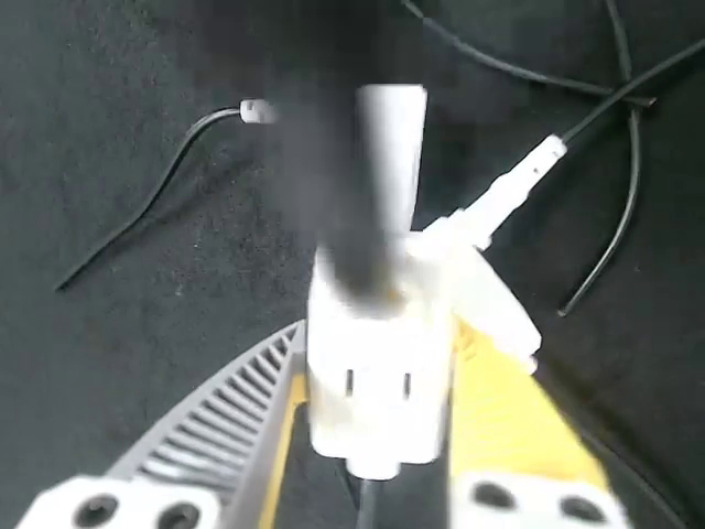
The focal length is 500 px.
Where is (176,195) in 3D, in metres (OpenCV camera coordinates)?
(-0.065, -0.025, 0.199)

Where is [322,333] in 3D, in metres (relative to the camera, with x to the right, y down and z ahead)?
(-0.004, 0.017, 0.111)

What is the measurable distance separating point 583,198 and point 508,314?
47 mm

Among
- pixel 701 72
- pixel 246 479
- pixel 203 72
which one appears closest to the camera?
pixel 246 479

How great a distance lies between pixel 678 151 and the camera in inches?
6.03

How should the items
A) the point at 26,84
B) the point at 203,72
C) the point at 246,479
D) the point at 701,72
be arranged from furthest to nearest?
the point at 26,84 → the point at 203,72 → the point at 701,72 → the point at 246,479

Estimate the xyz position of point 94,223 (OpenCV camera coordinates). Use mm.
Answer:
(-103, -15, 211)

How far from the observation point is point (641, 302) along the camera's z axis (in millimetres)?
161

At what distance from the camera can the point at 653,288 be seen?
0.16 meters

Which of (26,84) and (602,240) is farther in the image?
(26,84)

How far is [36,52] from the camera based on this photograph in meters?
0.21

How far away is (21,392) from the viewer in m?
0.23

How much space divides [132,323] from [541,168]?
0.556 feet

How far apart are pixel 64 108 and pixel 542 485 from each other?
21.7 cm

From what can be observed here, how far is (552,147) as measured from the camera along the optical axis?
148 millimetres

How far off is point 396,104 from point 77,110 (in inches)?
5.50

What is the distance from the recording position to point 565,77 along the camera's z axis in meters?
0.16

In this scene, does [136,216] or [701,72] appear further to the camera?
[136,216]

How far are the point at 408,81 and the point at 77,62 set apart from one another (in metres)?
0.13

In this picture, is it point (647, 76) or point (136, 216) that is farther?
point (136, 216)

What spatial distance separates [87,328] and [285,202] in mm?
108

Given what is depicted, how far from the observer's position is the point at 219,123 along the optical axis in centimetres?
19.0

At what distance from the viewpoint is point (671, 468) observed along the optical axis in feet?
0.54
